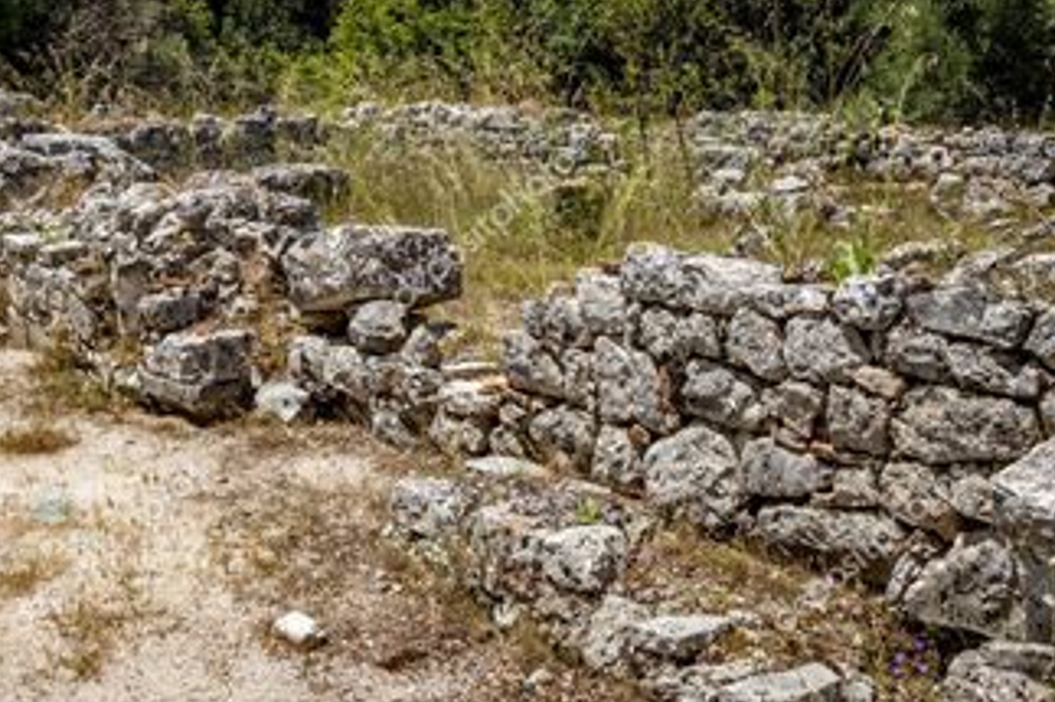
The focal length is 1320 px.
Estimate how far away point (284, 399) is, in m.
7.73
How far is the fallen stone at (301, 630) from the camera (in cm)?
514.1
